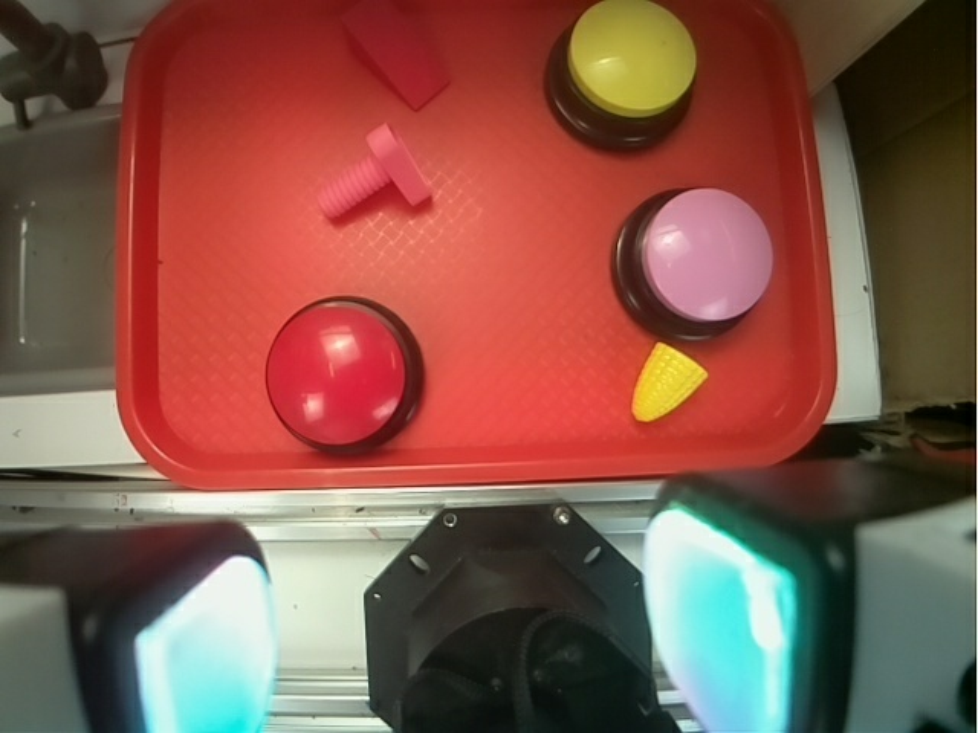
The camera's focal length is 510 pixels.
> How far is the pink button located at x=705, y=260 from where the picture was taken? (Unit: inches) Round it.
10 inches
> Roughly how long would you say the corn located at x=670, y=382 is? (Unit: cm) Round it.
4 centimetres
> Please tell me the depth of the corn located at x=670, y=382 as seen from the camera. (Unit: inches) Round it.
11 inches
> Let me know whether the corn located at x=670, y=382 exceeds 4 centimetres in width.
nope
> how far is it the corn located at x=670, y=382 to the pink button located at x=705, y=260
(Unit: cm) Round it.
7 centimetres
